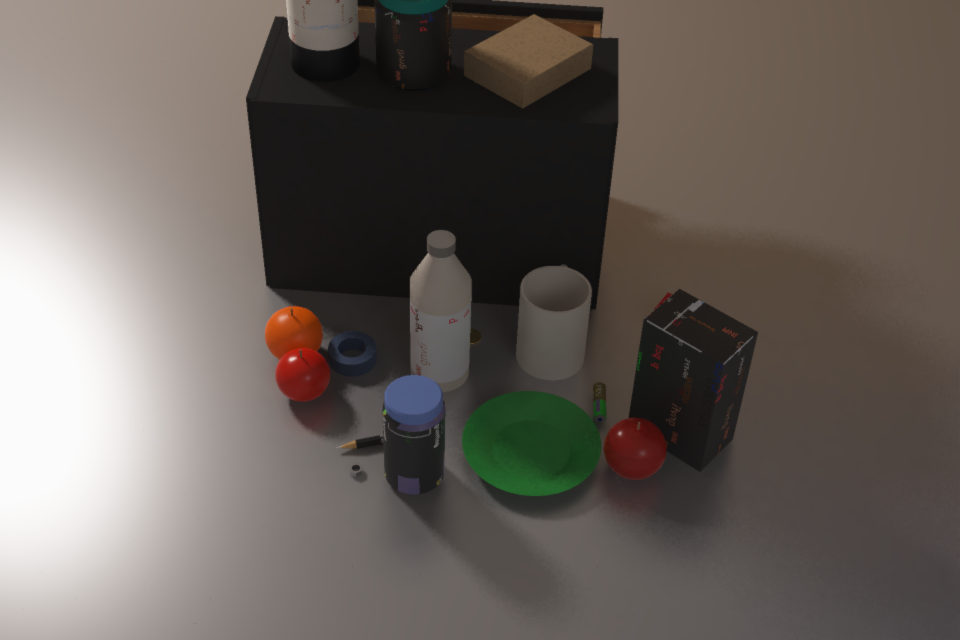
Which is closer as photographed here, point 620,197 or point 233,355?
point 233,355

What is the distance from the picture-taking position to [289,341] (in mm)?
1484

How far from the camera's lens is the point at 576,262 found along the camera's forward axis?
61.12 inches

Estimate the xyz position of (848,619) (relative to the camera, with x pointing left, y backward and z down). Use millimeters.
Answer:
(-357, -1293, 290)

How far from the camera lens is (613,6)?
6.971ft

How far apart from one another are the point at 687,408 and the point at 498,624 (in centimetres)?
30.0

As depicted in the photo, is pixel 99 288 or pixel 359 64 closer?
pixel 359 64

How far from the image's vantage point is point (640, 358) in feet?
4.566

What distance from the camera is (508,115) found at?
1.425m

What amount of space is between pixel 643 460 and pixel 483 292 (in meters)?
0.328

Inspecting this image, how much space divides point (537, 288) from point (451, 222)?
0.407ft

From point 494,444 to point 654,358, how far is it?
0.654 feet

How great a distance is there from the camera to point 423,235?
1.542 metres

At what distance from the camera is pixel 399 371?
1.520 metres

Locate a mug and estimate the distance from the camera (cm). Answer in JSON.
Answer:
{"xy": [553, 332], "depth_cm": 146.5}

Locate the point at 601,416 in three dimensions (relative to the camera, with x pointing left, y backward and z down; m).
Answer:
(-0.133, -1.463, 0.106)

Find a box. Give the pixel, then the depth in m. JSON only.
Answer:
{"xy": [692, 376], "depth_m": 1.351}

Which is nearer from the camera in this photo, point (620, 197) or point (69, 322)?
point (69, 322)

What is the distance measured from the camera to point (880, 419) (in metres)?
1.487
